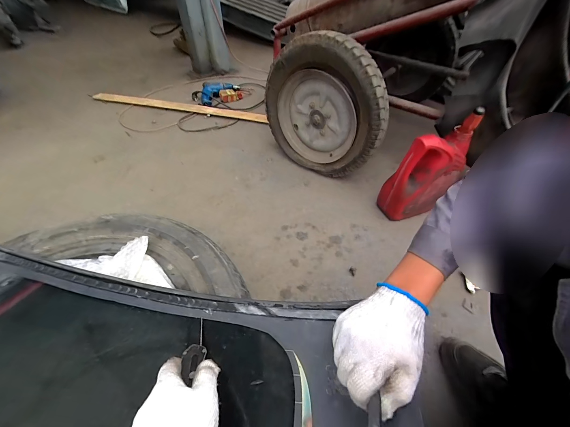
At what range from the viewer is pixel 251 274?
0.686 m

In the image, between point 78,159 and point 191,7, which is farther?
point 191,7

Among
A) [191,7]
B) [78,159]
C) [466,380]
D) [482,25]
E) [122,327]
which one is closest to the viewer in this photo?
[122,327]

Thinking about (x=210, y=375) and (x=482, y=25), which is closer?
(x=210, y=375)

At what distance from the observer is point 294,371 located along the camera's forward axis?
322 millimetres

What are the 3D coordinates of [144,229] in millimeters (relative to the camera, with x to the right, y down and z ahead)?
(-288, 33, 499)

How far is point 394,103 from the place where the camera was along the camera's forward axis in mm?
941

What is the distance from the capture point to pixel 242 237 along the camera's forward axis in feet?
2.544

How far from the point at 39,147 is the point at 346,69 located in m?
1.282

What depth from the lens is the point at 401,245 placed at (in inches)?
29.56

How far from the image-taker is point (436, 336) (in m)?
0.582

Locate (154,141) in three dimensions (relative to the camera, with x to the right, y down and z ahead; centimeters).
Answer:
(-59.3, -32.8, 110.4)

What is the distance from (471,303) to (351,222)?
0.383m

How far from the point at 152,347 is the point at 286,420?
0.713 ft

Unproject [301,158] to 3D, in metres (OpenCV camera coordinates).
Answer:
(0.067, -0.229, 1.014)

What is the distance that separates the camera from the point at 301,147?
99.9 cm

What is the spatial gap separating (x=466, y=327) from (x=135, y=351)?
0.702 meters

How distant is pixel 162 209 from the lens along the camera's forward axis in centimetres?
84.5

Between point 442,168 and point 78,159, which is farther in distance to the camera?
point 78,159

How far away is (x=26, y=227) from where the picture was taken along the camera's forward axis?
0.803 meters

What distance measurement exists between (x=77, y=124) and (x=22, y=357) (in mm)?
1191

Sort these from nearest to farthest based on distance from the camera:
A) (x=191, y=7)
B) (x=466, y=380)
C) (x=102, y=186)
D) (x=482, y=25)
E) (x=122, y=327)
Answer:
(x=122, y=327) → (x=466, y=380) → (x=482, y=25) → (x=102, y=186) → (x=191, y=7)

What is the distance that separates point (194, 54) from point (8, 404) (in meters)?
1.865
